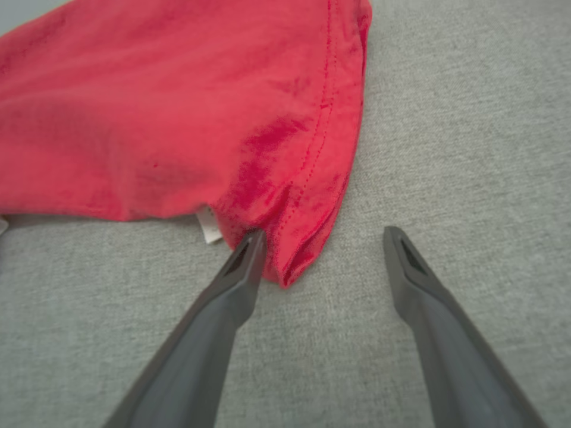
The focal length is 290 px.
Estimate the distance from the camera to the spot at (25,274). The camera sees the spot at (25,274) at a depth of 5.4 in.
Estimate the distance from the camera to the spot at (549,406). The camera sees the spot at (549,406) at a depth of 2.7 in.
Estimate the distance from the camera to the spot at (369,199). The camera sees the spot at (369,199) at a depth of 4.2 in.
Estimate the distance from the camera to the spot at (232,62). The camera sees the spot at (232,62) at a depth of 5.3 in.
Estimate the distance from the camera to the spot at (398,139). The camera sees the spot at (398,139) at a depth of 4.6 in.
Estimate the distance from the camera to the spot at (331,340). The camera sees the spot at (331,340) at a depth of 3.6 in.
